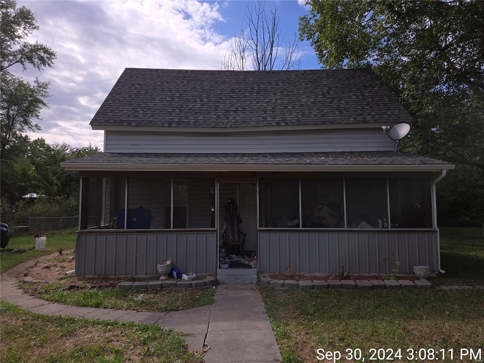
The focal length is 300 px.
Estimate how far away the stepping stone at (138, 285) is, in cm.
653.1
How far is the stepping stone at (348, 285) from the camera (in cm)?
643.0
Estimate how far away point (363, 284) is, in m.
6.441
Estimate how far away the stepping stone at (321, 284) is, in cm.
642.2
